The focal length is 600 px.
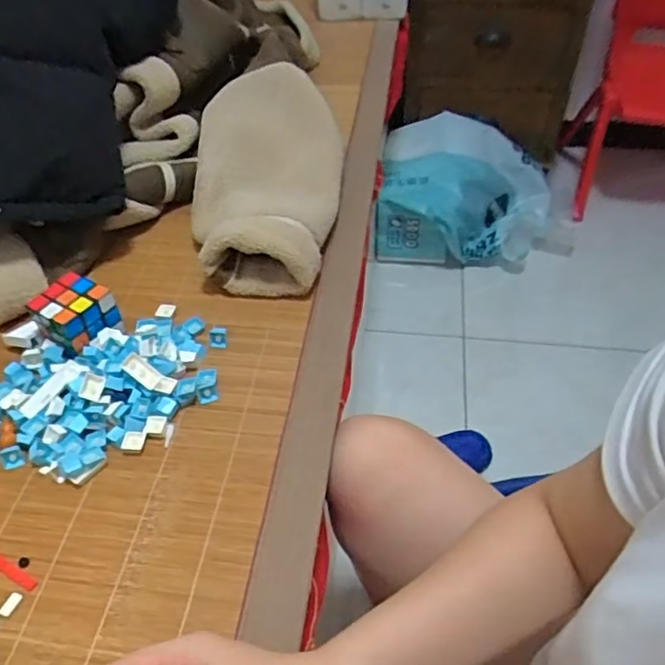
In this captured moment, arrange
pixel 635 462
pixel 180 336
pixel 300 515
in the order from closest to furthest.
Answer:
pixel 635 462
pixel 300 515
pixel 180 336

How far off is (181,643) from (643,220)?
1.58 metres

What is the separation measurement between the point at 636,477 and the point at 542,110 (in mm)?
1503

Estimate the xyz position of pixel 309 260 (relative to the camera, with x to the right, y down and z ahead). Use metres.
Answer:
(-0.025, -0.079, 0.654)

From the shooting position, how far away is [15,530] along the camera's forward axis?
488 millimetres

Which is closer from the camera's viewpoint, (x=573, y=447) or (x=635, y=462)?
(x=635, y=462)

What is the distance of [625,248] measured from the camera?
1.48 metres

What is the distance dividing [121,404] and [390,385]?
0.72m

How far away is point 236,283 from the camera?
0.66m

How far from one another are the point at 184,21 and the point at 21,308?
1.604ft

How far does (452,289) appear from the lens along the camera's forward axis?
1.38 meters

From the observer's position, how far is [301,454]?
53.4cm

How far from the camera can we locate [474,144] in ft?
4.71

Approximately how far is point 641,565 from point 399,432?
0.917 feet

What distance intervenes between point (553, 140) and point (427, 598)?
1.58 meters

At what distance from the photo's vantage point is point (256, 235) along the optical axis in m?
0.63

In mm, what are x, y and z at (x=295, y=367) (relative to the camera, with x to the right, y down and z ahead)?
(-37, 35, 599)

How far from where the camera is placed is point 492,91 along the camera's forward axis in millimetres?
1509

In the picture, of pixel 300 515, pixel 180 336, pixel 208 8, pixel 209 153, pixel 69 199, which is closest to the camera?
pixel 300 515

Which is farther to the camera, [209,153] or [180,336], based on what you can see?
[209,153]

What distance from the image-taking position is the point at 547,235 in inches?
58.10

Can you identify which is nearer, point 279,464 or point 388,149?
point 279,464

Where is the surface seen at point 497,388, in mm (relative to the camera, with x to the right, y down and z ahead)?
(326, 110, 1187)
